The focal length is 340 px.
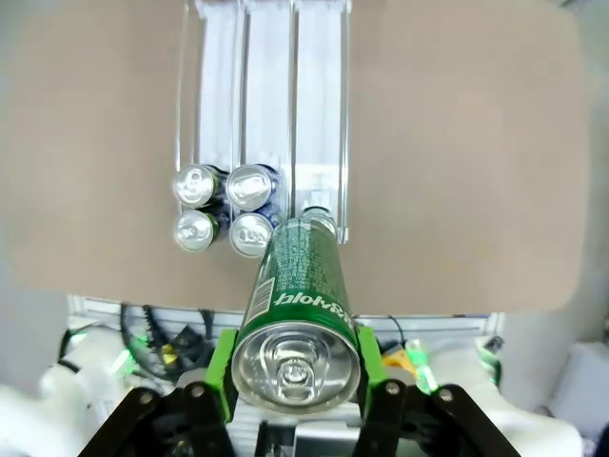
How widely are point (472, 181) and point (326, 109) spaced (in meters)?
0.254

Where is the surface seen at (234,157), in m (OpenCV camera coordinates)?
(-0.107, -0.121, 0.502)

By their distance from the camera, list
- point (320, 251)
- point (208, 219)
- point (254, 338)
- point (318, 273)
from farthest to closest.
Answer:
point (208, 219)
point (320, 251)
point (318, 273)
point (254, 338)

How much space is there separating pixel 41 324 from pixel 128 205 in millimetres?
1635

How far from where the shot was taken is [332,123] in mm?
488

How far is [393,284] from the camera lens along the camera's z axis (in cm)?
53.7

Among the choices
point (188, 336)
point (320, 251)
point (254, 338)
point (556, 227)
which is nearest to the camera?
point (254, 338)

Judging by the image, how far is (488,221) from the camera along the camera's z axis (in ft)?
1.681

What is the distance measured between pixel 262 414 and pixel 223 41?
0.784 metres

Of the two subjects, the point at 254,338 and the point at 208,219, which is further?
the point at 208,219

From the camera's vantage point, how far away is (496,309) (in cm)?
54.0

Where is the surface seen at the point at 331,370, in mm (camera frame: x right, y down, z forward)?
(9, 46, 114)

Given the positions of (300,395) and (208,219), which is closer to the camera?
(300,395)

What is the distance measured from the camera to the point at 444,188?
1.659 feet

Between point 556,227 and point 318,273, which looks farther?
point 556,227

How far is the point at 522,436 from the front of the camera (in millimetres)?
384

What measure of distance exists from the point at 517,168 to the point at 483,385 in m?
0.396

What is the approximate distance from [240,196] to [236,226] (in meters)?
0.033

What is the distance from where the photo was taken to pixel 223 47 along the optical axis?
47.1 cm

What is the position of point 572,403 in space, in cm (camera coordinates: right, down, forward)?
(152.8, 94.3, 138.6)

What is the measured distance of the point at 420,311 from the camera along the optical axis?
545 mm

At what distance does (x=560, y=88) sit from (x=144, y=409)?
711mm

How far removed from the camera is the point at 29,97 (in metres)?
0.496
